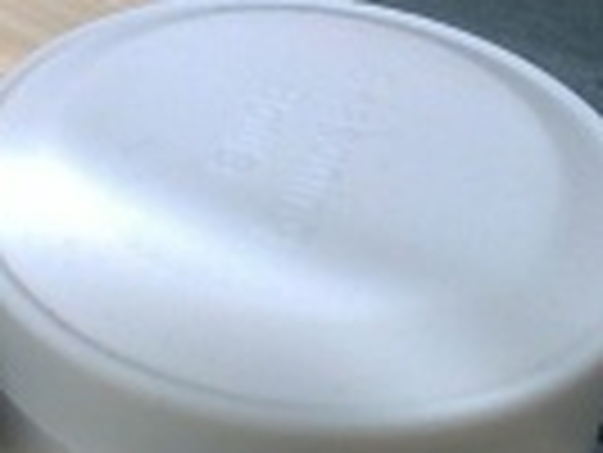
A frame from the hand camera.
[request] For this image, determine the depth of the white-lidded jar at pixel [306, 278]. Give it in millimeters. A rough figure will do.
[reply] approx. 72 millimeters
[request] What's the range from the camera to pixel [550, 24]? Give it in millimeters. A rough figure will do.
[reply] approx. 2053 millimeters
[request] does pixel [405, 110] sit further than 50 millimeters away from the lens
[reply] yes
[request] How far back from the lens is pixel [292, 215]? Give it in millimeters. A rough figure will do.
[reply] approx. 77 millimeters
